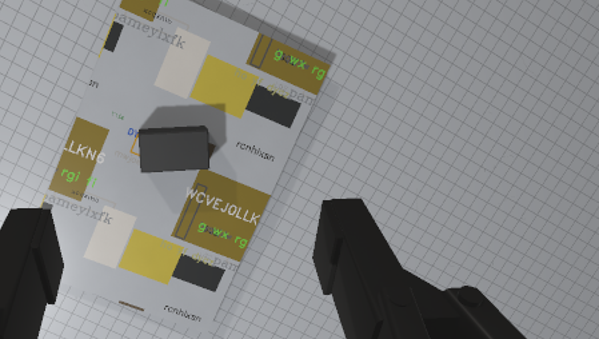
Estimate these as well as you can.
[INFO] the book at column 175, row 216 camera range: 34.8 cm
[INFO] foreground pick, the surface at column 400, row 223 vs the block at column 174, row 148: the block at column 174, row 148
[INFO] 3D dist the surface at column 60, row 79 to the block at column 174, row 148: 9.6 cm
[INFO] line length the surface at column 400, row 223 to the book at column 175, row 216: 17.7 cm
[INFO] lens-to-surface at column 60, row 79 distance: 31.7 cm
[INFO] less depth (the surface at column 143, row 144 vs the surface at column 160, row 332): the surface at column 143, row 144
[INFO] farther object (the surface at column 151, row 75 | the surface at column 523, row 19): the surface at column 523, row 19
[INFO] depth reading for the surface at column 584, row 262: 46.7 cm
